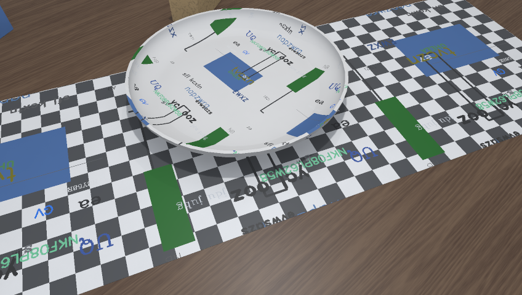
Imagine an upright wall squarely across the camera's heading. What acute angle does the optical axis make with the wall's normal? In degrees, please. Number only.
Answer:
51
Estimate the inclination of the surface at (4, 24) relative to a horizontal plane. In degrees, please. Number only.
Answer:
90
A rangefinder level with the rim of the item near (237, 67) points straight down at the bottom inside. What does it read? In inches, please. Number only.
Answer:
0.8
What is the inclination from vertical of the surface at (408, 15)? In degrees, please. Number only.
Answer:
90
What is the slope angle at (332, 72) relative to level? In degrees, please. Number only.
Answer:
37
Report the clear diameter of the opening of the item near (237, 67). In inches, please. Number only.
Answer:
8.1
